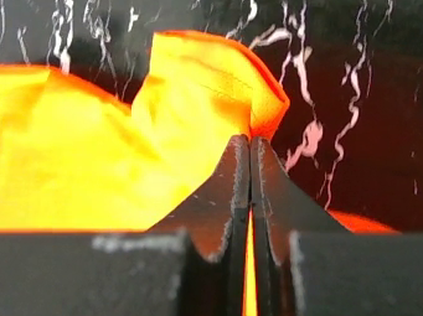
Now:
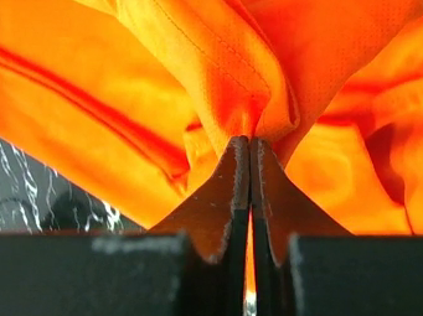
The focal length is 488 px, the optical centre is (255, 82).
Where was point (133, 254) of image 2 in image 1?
on the gripper
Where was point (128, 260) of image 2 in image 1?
on the gripper
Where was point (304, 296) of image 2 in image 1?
on the gripper
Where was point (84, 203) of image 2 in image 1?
out of view
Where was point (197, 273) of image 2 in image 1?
on the gripper
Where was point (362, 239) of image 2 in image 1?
on the gripper
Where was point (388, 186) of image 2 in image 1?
out of view
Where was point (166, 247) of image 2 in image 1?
on the gripper
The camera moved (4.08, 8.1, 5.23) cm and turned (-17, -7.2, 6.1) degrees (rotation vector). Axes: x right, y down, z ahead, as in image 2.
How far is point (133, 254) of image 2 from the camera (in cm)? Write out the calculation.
In image 1: it moves with the camera, so can't triangulate
Depth by eye ≈ 3.3 cm
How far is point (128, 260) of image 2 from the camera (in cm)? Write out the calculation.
In image 1: it moves with the camera, so can't triangulate
Depth by eye ≈ 3.3 cm
